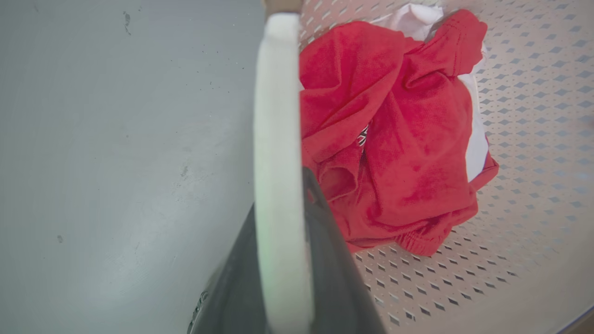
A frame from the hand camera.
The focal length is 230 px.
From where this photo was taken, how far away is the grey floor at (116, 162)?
41.9 centimetres
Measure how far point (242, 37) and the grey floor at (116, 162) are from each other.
34.7 centimetres
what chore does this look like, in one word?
laundry
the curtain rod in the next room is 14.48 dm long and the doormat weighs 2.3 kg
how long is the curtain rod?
14.48 dm
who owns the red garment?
can't tell from the photo
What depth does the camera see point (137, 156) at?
42.7 centimetres
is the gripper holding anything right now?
nothing that i can see
